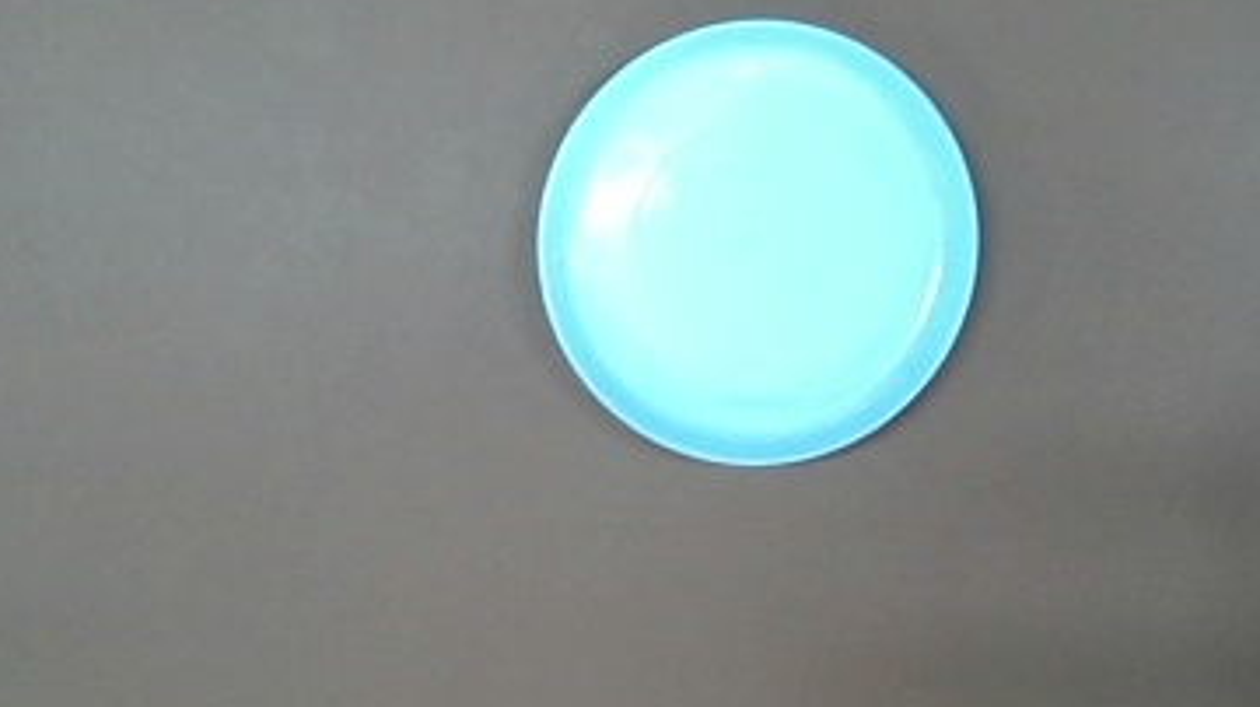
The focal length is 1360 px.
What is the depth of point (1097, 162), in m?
0.57
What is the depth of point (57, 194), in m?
0.62
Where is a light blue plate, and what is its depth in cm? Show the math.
Location: (761, 236)
Opposite edges: (759, 22), (759, 463)
Size in the image = 463 - 22 = 441 px
Real size ~ 18.5 cm
Depth = focal length * real size / size in the image = 1360 * 18.5 / 441 = 57.1 cm
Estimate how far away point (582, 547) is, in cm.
61.9
